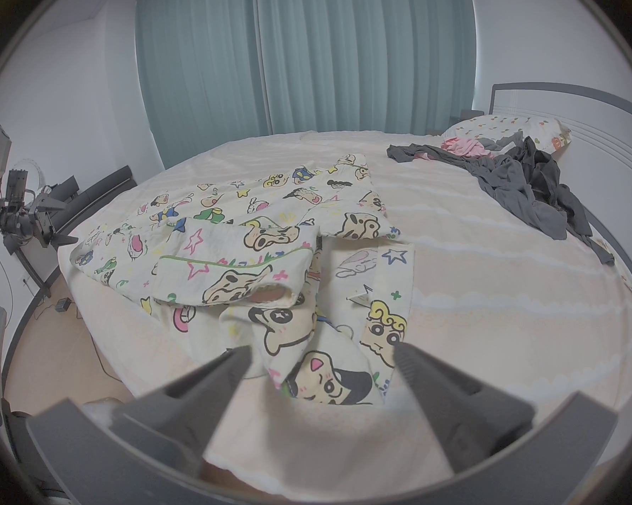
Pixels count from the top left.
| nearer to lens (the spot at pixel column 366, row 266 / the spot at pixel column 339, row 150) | The spot at pixel column 366, row 266 |
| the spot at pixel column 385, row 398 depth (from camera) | 0.083 m |
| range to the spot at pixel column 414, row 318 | 0.120 m |
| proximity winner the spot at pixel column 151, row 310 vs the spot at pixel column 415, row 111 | The spot at pixel column 151, row 310 |
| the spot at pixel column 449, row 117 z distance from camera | 1.089 m |
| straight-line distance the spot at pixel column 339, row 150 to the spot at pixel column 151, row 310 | 0.595 m |
